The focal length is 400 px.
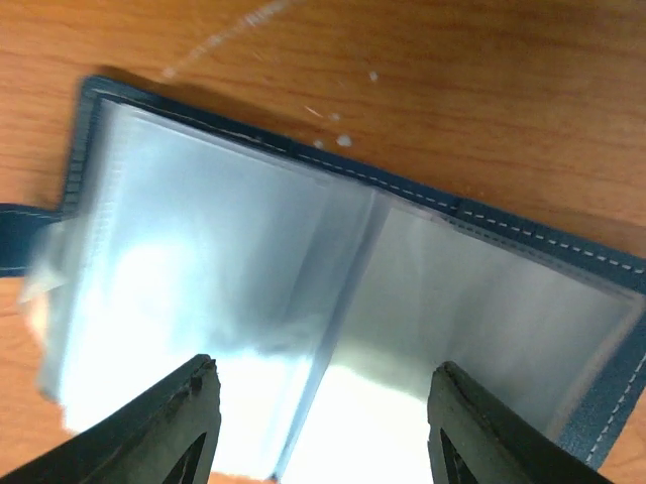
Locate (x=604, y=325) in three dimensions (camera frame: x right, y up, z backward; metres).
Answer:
(0.071, -0.022, -0.099)

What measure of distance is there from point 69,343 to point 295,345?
0.221 feet

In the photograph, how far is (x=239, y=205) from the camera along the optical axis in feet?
0.317

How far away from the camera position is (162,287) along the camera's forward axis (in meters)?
0.105

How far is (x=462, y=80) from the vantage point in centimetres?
9.6

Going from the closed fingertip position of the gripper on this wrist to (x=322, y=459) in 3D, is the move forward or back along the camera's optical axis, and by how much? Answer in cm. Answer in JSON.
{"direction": "forward", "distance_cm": 2.0}

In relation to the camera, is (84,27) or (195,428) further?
(84,27)

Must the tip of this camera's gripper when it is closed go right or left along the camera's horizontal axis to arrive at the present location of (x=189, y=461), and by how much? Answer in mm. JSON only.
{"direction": "left", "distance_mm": 28}

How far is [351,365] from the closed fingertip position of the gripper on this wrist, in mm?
14

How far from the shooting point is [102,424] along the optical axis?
5.9cm

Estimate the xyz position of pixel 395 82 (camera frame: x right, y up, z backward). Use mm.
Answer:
(18, 39, -98)

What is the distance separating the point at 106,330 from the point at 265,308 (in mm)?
47

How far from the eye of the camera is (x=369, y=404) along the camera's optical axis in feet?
0.361

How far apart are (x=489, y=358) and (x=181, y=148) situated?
95 mm

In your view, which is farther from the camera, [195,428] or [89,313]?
[89,313]

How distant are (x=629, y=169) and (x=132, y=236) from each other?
0.127m

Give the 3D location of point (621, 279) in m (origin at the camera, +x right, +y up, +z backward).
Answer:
(0.075, -0.010, -0.097)

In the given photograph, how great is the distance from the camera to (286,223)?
9.7 centimetres

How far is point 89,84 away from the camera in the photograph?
0.331 ft

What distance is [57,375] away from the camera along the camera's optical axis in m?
0.118

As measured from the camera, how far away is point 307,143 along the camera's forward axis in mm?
104

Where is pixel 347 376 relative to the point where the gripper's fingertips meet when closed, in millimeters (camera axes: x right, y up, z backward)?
(5, -5, -13)

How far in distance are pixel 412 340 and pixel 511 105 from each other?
0.065m

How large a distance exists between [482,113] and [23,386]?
166 millimetres

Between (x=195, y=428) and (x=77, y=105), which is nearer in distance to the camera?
(x=195, y=428)
